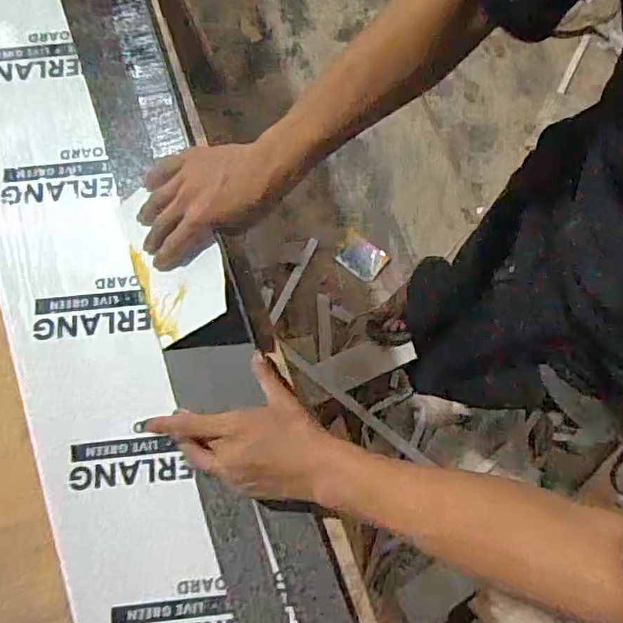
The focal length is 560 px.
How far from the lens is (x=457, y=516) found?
1.256 feet

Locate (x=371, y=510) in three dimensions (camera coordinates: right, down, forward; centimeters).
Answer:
(4.6, 14.5, 42.2)

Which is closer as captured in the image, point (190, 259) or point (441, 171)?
point (190, 259)

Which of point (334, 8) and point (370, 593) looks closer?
point (370, 593)

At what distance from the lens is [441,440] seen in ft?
4.146

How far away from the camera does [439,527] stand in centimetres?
38.4

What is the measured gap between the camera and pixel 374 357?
1.315m

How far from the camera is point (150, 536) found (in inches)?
21.24

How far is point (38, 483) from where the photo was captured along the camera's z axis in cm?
57.3

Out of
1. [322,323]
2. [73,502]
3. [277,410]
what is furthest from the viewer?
[322,323]

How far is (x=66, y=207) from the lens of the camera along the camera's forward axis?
1.915 ft

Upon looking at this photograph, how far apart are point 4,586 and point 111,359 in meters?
0.225

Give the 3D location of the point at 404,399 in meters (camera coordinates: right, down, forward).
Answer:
(0.218, 0.200, 1.292)

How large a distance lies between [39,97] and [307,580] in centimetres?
55.3

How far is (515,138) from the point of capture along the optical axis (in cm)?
141.7

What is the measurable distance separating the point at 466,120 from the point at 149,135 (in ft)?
3.448

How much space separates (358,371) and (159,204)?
87.1cm

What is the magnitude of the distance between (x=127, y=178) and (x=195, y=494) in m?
0.319

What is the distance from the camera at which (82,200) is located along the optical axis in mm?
584

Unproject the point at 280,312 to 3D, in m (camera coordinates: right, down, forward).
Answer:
(-0.070, -0.003, 1.337)

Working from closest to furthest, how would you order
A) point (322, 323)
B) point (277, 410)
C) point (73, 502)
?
1. point (277, 410)
2. point (73, 502)
3. point (322, 323)

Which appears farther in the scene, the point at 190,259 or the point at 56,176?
the point at 56,176

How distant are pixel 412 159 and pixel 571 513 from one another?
1.165 metres
